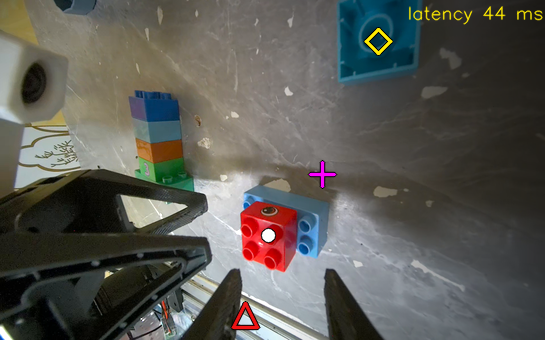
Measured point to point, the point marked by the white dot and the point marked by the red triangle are 16 centimeters apart.
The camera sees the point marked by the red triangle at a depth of 22 centimeters.
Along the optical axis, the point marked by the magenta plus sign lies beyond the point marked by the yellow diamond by 5 centimeters.
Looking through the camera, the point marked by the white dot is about 12 centimeters away.
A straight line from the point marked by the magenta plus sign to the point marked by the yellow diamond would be 8 centimeters long.
